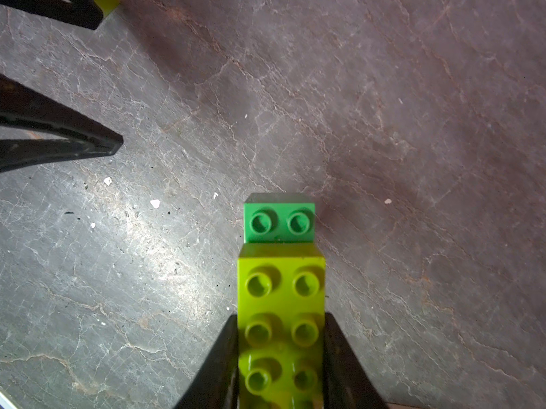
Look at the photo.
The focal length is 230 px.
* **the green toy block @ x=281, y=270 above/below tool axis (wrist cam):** Up: 31 millimetres
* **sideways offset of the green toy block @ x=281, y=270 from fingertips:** Right: 1 millimetre
